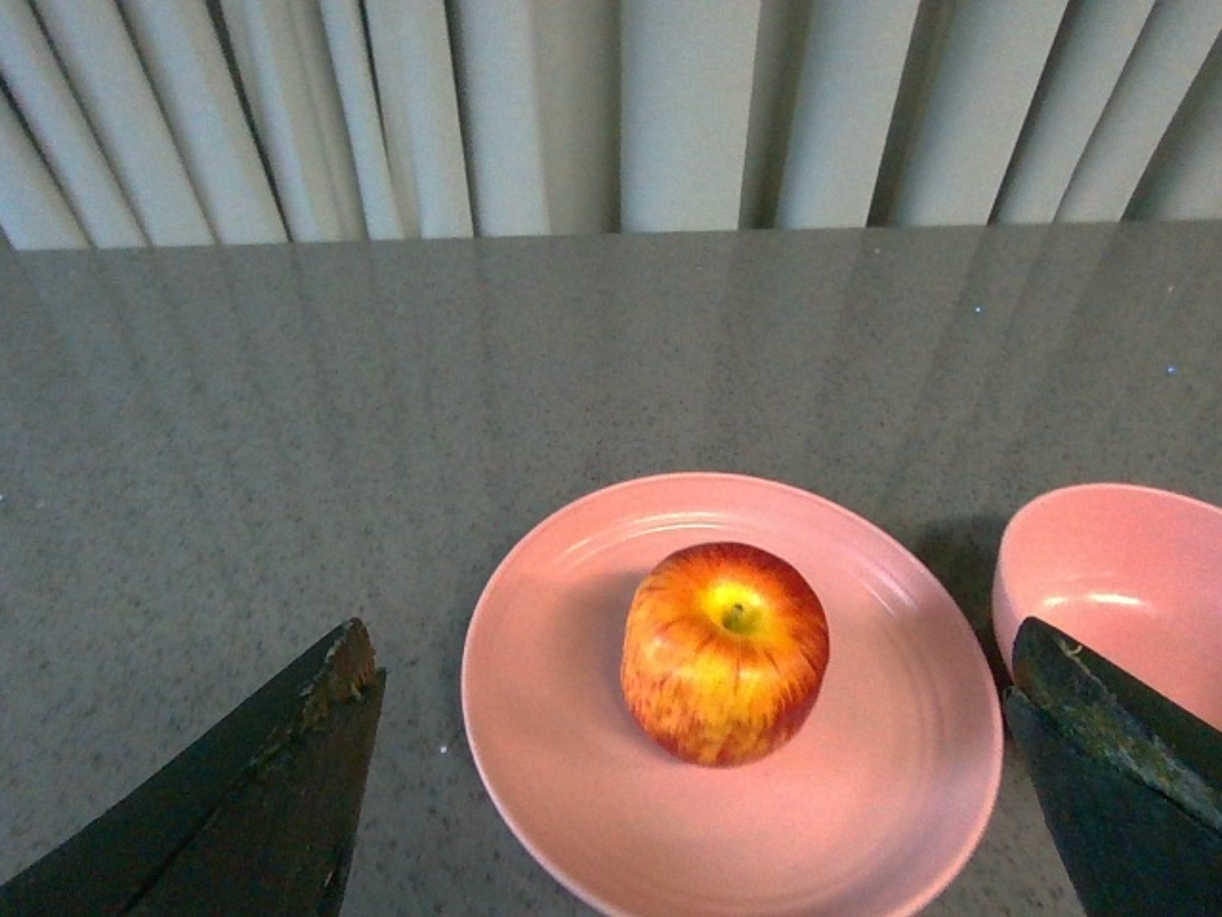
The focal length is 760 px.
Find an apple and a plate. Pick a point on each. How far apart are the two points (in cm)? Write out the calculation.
Apple: at (726, 650), depth ≈ 23.4 cm
Plate: at (554, 746), depth ≈ 27.6 cm
Difference in the image plane ≈ 7.2 cm
Depth difference = 27.6 − 23.4 = 4.2 cm
Total distance = √(difference in the image plane² + depth difference²) = √(7.2² + 4.2²) = 8.3 cm
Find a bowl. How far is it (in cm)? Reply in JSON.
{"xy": [1117, 574], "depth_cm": 32.8}
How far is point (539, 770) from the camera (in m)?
0.264
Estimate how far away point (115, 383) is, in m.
0.446
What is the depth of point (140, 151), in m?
0.513
